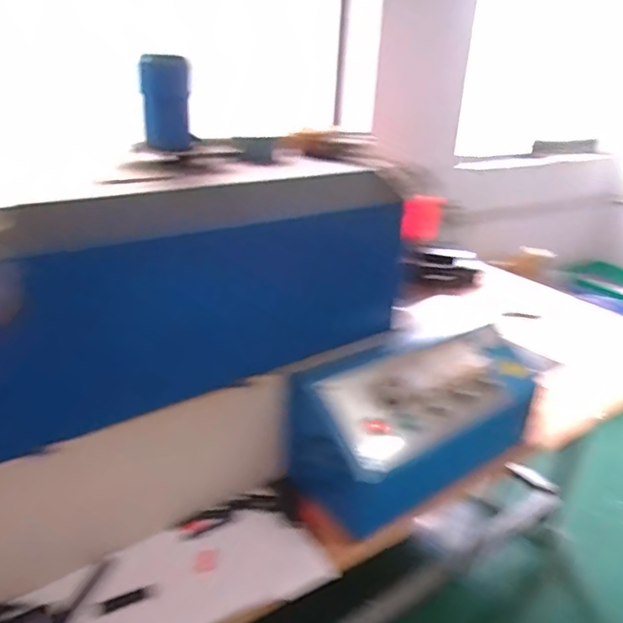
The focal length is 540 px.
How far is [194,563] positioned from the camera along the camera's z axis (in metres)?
0.811

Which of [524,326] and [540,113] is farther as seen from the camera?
[540,113]

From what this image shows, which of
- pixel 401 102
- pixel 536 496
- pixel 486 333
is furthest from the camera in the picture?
pixel 401 102

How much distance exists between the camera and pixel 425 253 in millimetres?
1822

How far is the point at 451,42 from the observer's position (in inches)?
81.59

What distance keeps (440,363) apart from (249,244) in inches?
16.36

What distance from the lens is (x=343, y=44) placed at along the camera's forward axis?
1.834m

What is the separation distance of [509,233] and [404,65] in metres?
1.052

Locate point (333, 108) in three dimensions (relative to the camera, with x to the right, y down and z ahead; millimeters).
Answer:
(77, -718, 1918)

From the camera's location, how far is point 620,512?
2.108 m

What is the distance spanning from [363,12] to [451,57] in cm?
49.2

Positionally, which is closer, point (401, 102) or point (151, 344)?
point (151, 344)

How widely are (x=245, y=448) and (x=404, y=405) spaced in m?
0.298

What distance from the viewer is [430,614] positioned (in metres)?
1.557

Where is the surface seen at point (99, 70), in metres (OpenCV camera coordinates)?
(-0.563, -0.641, 1.436)

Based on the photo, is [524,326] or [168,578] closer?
[168,578]

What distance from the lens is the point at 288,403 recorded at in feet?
2.948

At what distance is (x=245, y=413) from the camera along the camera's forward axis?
3.072 ft

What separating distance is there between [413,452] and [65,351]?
55.6cm

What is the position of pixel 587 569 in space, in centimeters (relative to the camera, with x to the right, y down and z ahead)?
(101.9, 95.5, 200.4)

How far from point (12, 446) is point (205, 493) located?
12.81 inches

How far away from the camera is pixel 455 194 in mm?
2431

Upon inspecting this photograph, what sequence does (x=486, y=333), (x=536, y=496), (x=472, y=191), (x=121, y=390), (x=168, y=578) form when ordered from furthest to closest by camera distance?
(x=472, y=191), (x=536, y=496), (x=486, y=333), (x=121, y=390), (x=168, y=578)
